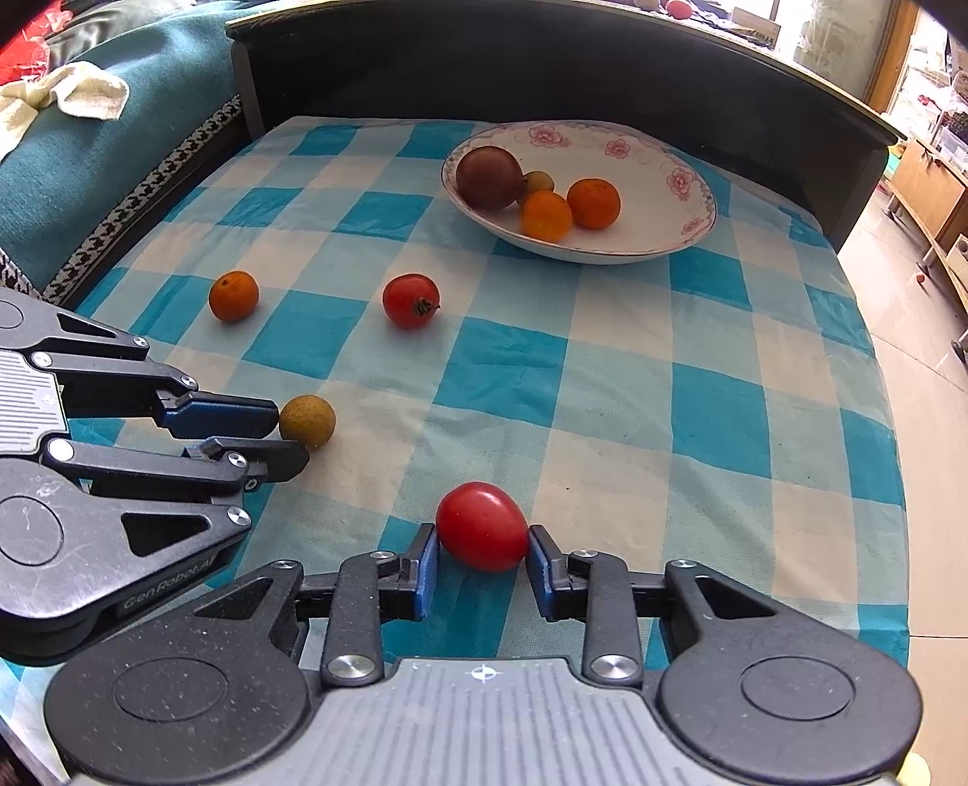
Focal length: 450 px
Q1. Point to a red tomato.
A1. (483, 526)

